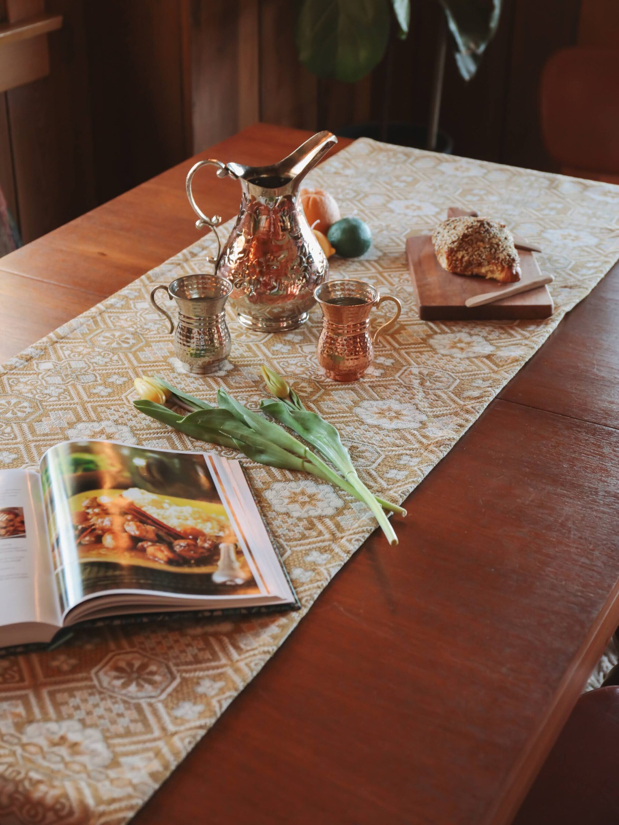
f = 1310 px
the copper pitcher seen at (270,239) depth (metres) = 1.41
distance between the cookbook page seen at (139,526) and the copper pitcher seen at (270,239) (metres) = 0.41
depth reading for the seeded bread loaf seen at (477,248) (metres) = 1.55
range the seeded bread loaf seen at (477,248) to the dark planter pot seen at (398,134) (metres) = 1.48
